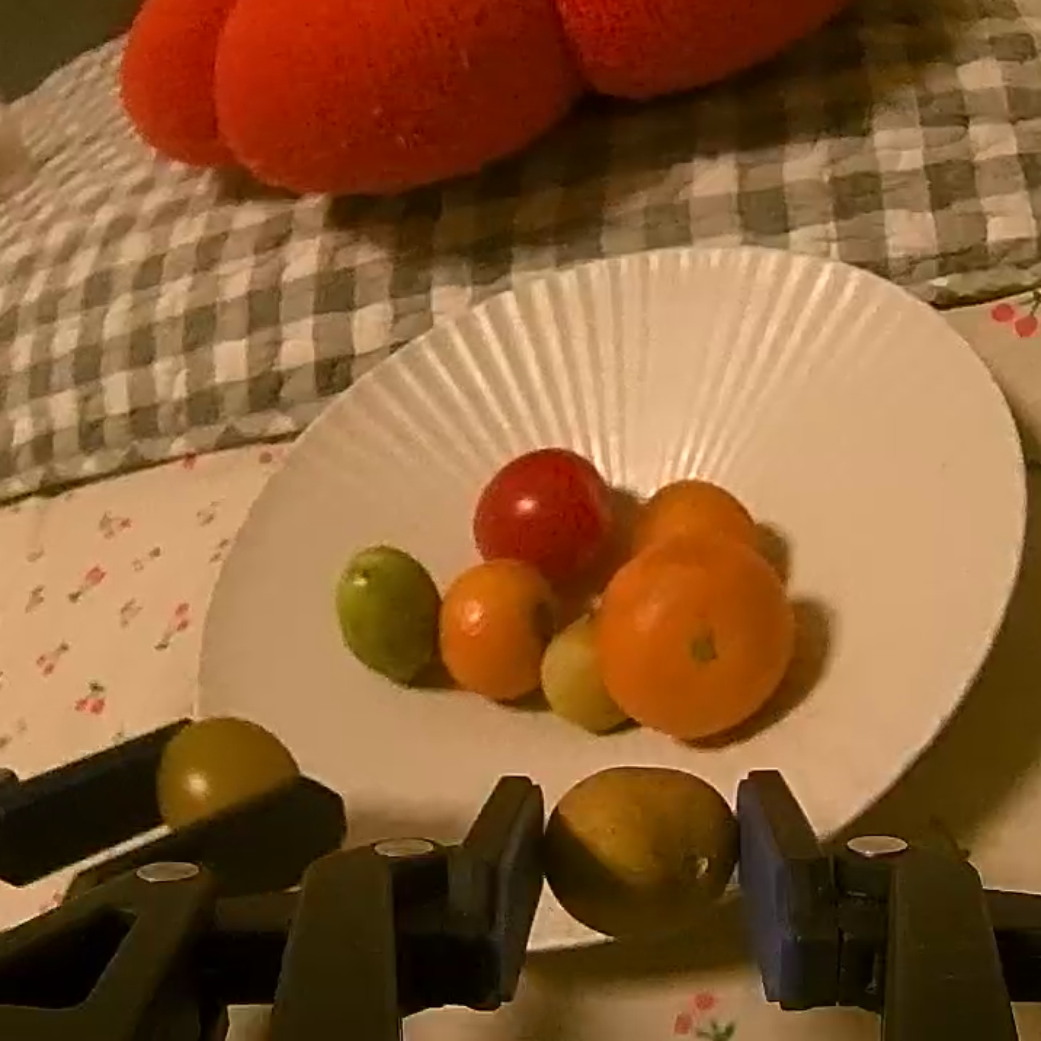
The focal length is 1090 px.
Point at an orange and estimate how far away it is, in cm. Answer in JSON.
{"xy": [697, 627], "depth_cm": 21.6}
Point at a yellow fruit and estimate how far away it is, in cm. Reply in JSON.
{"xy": [640, 851], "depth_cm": 12.6}
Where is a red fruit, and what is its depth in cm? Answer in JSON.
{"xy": [543, 509], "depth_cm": 27.7}
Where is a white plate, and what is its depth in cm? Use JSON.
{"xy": [801, 384], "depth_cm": 28.6}
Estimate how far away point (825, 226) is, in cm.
32.1
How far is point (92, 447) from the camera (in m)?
0.403
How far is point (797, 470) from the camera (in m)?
0.279
